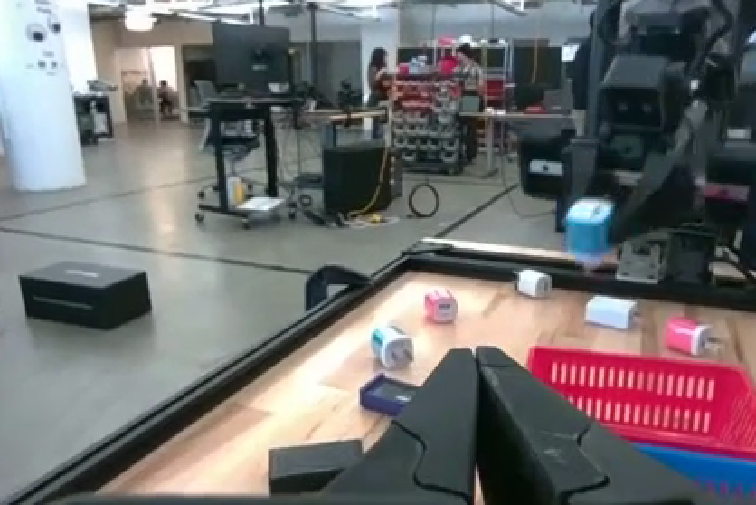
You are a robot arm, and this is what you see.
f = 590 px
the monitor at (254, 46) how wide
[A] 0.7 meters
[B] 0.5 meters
[B]
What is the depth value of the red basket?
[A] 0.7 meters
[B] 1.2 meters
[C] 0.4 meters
[C]
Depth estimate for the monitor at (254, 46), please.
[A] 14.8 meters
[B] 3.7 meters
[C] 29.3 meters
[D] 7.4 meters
[B]
